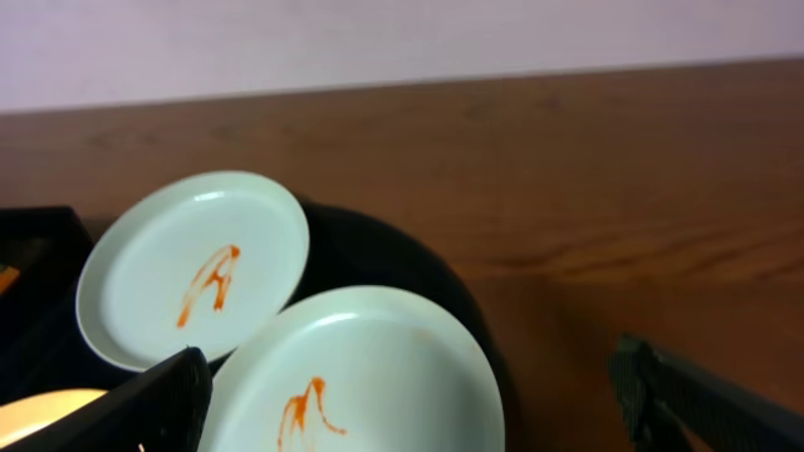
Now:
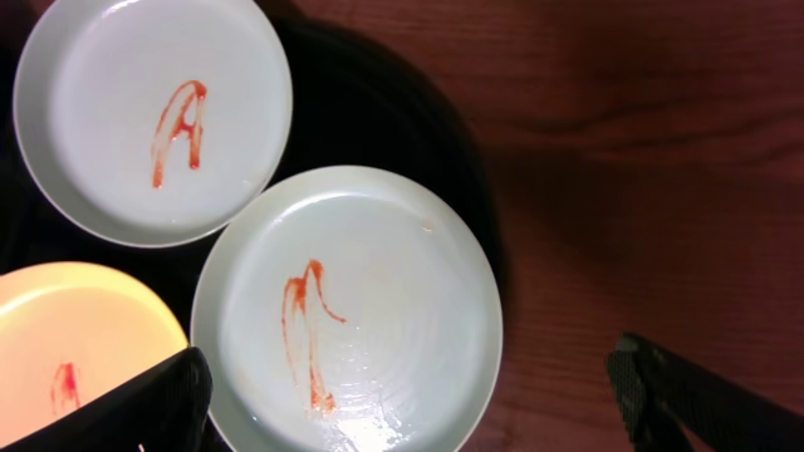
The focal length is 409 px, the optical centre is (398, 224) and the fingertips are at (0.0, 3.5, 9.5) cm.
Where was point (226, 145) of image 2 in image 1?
[249, 289]
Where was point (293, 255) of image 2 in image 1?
[296, 375]
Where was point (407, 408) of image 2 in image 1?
out of view
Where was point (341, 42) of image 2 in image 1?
[347, 215]
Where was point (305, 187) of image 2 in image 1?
[314, 311]
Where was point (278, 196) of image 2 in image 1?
[287, 320]
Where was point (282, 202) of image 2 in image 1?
[290, 327]
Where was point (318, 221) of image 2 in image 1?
[323, 343]
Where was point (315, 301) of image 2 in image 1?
[315, 416]
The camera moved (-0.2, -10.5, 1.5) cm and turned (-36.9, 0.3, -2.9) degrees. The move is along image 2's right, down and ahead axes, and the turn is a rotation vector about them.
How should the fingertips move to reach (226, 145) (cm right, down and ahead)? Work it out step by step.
Same point in image 1: (249, 289)
Lens distortion: small
With the camera's turn undone = (249, 289) rotated by (36.9, -0.3, 2.9) degrees = (232, -2)
Parallax in y = -2 - 145 = -147 px
Pixels from centre = -2 - 224 = -226 px
Depth = (focal length × move down - pixels from centre × move ahead) / parallax = (409 × (-10.5) - (-226) × 1.5) / (-147) = (-4294.5 - (-339)) / (-147) = -3955.5 / (-147) = 26.9 cm
Right of the camera = (x - centre x) × depth / focal length = (226 - 398) × 26.9 / 409 = -11.3 cm
Down from the camera = (y - centre y) × depth / focal length = (145 - 224) × 26.9 / 409 = -5.2 cm
From the fingertips = (right, down, depth) - fingertips = (-11.3, -5.2, 26.9) - (0.0, 3.5, 9.5) = (-11.3, -8.7, 17.4) cm
Between the fingers? no
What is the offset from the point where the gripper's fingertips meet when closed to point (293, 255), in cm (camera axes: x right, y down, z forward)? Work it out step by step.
Same point in image 1: (296, 375)
Lens distortion: small
With the camera's turn undone = (296, 375) rotated by (36.9, -0.3, 2.9) degrees = (295, 96)
Parallax in y = 96 - 255 = -159 px
Pixels from centre = 96 - 224 = -128 px
Depth = (focal length × move down - pixels from centre × move ahead) / parallax = (409 × (-10.5) - (-128) × 1.5) / (-159) = (-4294.5 - (-192)) / (-159) = -4102.5 / (-159) = 25.8 cm
Right of the camera = (x - centre x) × depth / focal length = (293 - 398) × 25.8 / 409 = -6.6 cm
Down from the camera = (y - centre y) × depth / focal length = (255 - 224) × 25.8 / 409 = 2.0 cm
From the fingertips = (right, down, depth) - fingertips = (-6.6, 2.0, 25.8) - (0.0, 3.5, 9.5) = (-6.6, -1.5, 16.3) cm
Between the fingers? no
